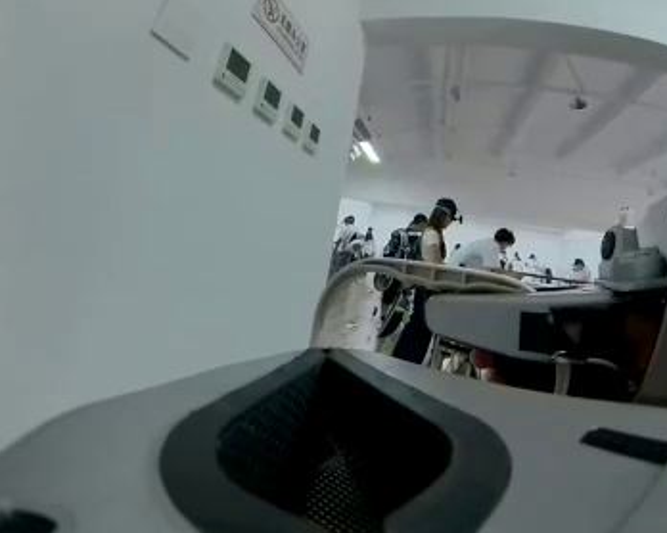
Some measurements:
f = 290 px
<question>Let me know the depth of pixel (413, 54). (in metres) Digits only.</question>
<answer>2.668</answer>
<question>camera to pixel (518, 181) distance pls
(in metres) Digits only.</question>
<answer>4.365</answer>
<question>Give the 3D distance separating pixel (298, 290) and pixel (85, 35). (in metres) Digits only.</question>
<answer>0.887</answer>
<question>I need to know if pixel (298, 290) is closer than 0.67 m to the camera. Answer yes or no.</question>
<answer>no</answer>
